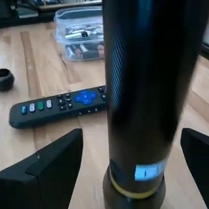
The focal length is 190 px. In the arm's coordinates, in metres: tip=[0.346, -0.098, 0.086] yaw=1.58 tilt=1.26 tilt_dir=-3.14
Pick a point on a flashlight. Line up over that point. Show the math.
Flashlight: at (153, 87)
Where the gripper would land: (127, 206)
Error right in the image ≈ 0.003 m
Error up in the image ≈ -0.014 m, after correcting for the viewing angle (in raw pixels, the point is above the landing spot)
Image right, in the arm's axes = (cos(yaw), sin(yaw)) = (cos(1.58), sin(1.58)) = (-0.009, 1.000)
Image up, in the arm's axes = (-sin(yaw), cos(yaw)) = (-1.000, -0.009)
Move = error right · image right + error up · image up = 0.003 · (-0.009, 1.000) + (-0.014) · (-1.000, -0.009) = (0.014, 0.003) m
Target = tip + move = (0.346, -0.098) + (0.014, 0.003) = (0.360, -0.095) m
Distance to move = √(0.014² + 0.003²) = 0.014 m
Lined up to begin with (within 0.02 m)? 0.014 < 0.02, so yes
